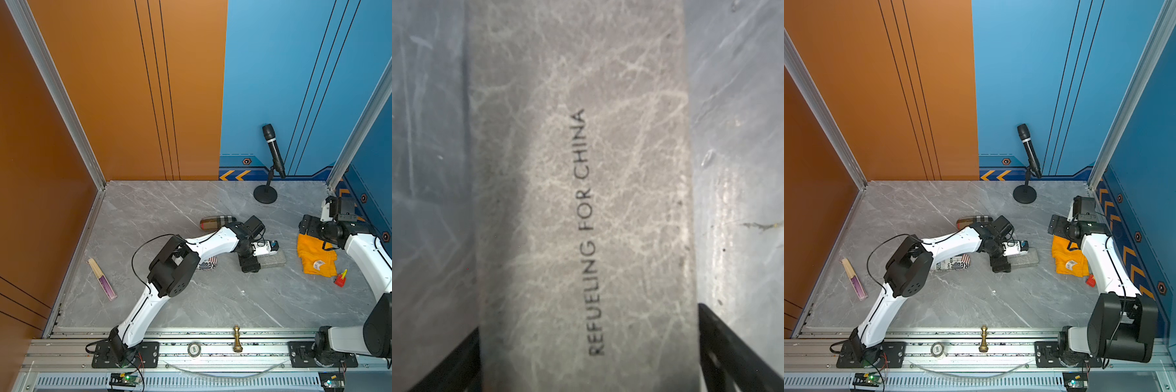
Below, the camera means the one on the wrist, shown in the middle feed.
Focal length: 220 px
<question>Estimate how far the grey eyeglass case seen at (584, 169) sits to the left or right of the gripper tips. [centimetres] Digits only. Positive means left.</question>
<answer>0.6</answer>
